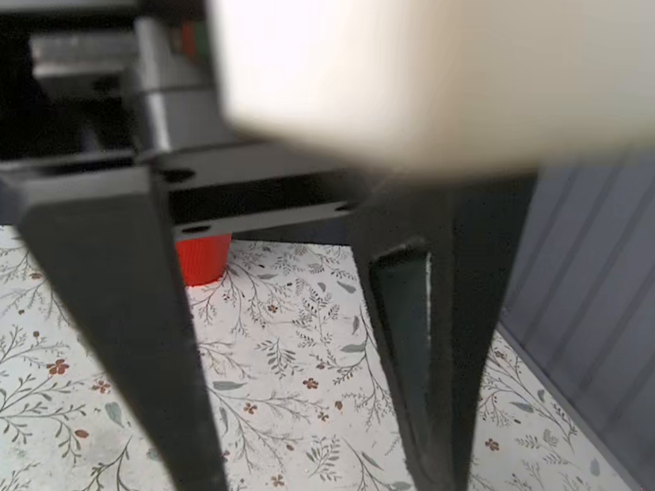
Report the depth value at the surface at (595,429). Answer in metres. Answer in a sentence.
Along the camera's viewing axis, the surface at (595,429) is 0.672 m out.
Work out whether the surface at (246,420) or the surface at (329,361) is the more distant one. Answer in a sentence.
Of the surface at (246,420) and the surface at (329,361), the camera is farther from the surface at (329,361).
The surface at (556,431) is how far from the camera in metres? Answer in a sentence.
From the lens, the surface at (556,431) is about 0.623 m away.
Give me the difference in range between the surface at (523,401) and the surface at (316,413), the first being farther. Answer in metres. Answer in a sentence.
The surface at (523,401) is farther from the camera than the surface at (316,413) by 0.106 m.
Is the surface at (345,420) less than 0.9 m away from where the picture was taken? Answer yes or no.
yes
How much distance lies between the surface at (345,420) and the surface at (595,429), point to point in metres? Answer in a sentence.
distance from the surface at (345,420) to the surface at (595,429) is roughly 0.361 m
